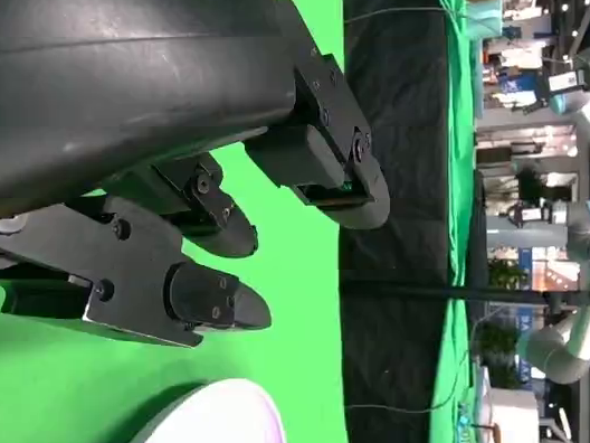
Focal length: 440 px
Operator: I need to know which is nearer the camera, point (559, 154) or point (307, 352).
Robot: Point (307, 352)
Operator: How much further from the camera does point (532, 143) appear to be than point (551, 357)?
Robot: 3.15 m
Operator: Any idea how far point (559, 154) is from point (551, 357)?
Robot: 3.79 m
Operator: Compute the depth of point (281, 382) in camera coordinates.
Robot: 0.37 m
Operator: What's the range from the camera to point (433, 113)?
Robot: 0.82 m
